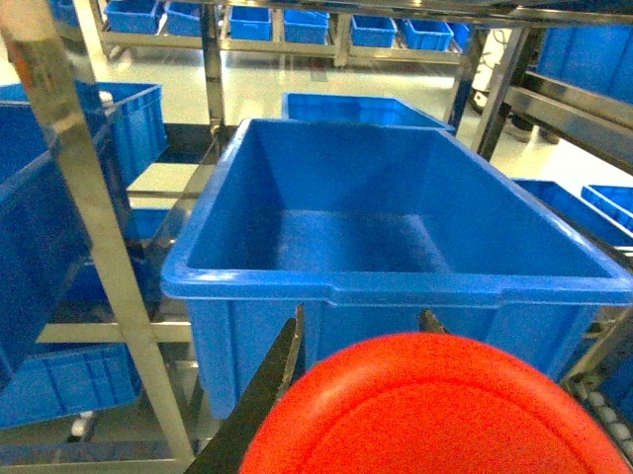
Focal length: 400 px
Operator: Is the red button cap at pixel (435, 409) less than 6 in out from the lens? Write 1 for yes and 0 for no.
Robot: 1
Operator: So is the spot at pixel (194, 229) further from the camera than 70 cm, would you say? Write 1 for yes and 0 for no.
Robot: 0
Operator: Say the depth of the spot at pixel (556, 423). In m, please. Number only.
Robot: 0.070
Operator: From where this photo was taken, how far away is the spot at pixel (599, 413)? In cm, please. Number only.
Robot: 82.9
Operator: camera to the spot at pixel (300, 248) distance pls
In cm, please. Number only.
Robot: 65.1
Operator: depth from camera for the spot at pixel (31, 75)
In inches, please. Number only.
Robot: 11.3
